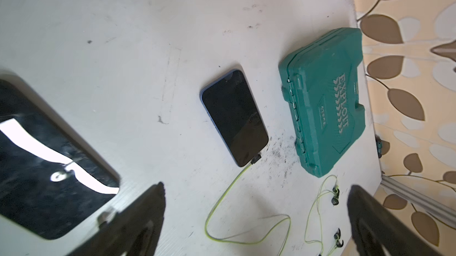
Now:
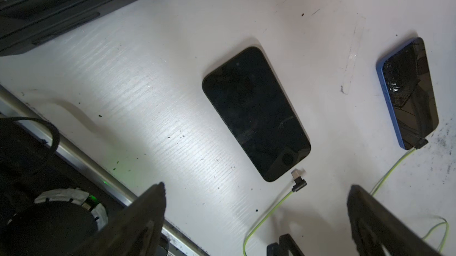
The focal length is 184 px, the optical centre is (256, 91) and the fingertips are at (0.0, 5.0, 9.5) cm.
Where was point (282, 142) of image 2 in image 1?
[68, 188]
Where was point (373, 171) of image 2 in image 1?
[210, 192]
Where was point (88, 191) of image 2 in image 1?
out of view
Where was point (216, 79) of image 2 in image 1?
out of view
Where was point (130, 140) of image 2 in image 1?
out of view
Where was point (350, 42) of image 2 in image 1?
[165, 73]
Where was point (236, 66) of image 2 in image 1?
out of view
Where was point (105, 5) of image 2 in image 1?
out of view
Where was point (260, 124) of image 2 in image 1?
[23, 176]
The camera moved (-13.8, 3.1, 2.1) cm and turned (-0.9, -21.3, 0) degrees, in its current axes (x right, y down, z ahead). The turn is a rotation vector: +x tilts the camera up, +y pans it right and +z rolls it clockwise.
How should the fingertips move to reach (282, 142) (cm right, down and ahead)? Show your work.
Same point in image 1: (68, 188)
Lens distortion: small
With the camera's turn undone = (68, 188) rotated by (0.9, 21.3, 0) degrees = (174, 162)
Parallax in x = 174 - 282 = -108 px
Pixels from centre = 174 - 256 = -82 px
Depth = (focal length × move right - pixels from centre × move ahead) / parallax = (184 × (-13.8) - (-82) × 2.1) / (-108) = (-2539.2 - (-172.2)) / (-108) = -2367 / (-108) = 21.9 cm
Right of the camera ≈ 3.1 cm
Down from the camera ≈ 5.7 cm
From the fingertips = (right, down, depth) - fingertips = (3.1, 5.7, 21.9) - (0.0, 5.0, 9.5) = (3.1, 0.7, 12.4) cm
Would the fingertips close on that exact spot? no
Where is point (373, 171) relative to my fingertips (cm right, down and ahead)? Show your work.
Same point in image 1: (210, 192)
Lens distortion: small
With the camera's turn undone = (210, 192) rotated by (0.9, 21.3, 0) degrees = (280, 186)
Parallax in x = 280 - 373 = -93 px
Pixels from centre = 280 - 256 = 24 px
Depth = (focal length × move right - pixels from centre × move ahead) / parallax = (184 × (-13.8) - 24 × 2.1) / (-93) = (-2539.2 - 50.4) / (-93) = -2589.6 / (-93) = 27.8 cm
Right of the camera ≈ 17.7 cm
Down from the camera ≈ 11.4 cm
From the fingertips = (right, down, depth) - fingertips = (17.7, 11.4, 27.8) - (0.0, 5.0, 9.5) = (17.7, 6.4, 18.3) cm
Would the fingertips close on that exact spot? no
